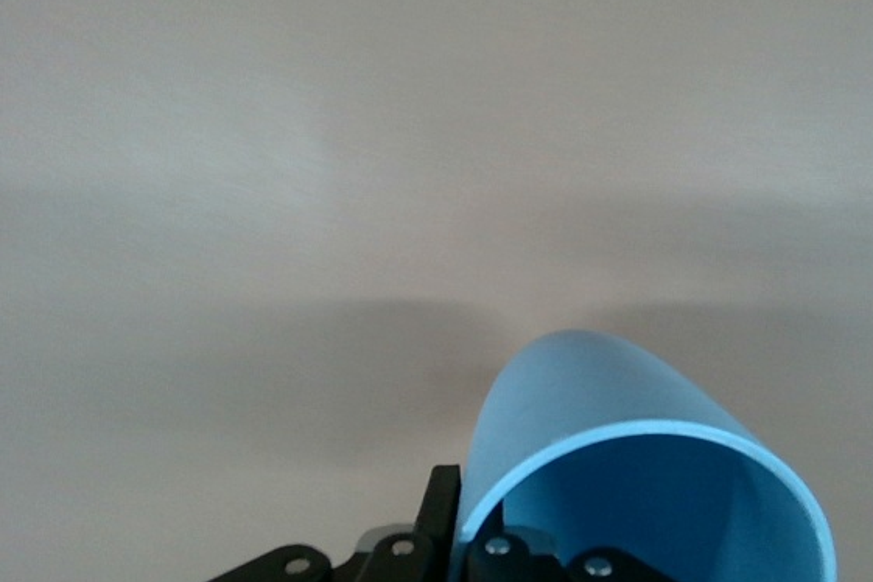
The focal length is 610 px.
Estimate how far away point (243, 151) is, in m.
0.27
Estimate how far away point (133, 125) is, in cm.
26.3
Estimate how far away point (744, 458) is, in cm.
15.7
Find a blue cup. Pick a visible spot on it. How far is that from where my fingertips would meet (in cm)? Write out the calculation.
Where the fingertips would meet: pixel (465, 525), depth: about 16.4 cm
Blue cup: pixel (669, 504), depth: about 19.0 cm
Ahead = object depth - fingertip depth = 19.0 - 16.4 = 2.6 cm
Right of the fingertips: about 6.3 cm
Down from the fingertips: about 0.3 cm
Distance = sqrt(ahead^2 + right^2 + down^2) = sqrt(2.6^2 + 6.3^2 + 0.3^2) = 6.8 cm
